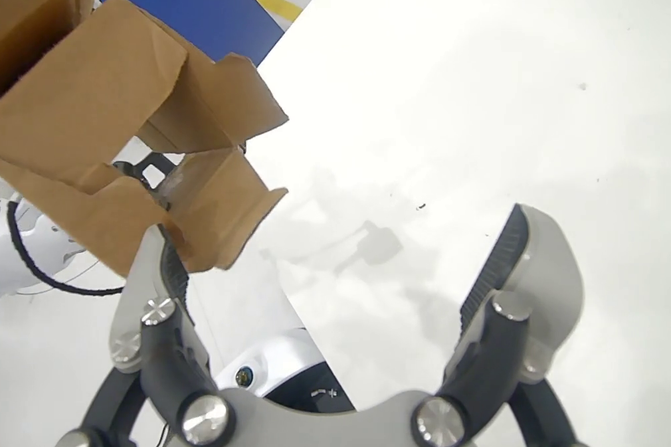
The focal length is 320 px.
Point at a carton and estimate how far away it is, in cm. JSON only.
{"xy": [83, 122], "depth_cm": 11.4}
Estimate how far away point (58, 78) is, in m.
0.108
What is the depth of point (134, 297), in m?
0.089
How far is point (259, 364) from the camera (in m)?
0.763
